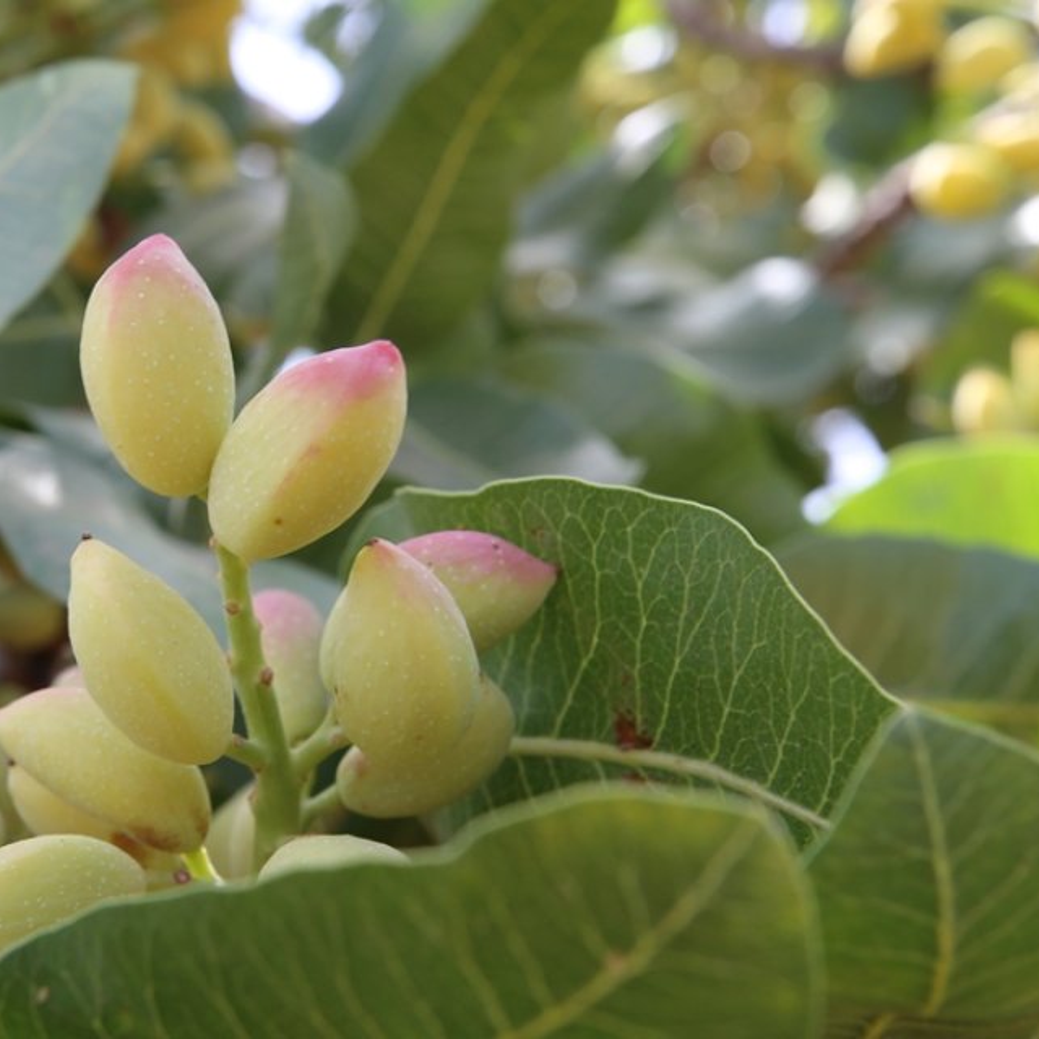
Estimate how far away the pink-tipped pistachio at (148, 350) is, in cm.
25.5
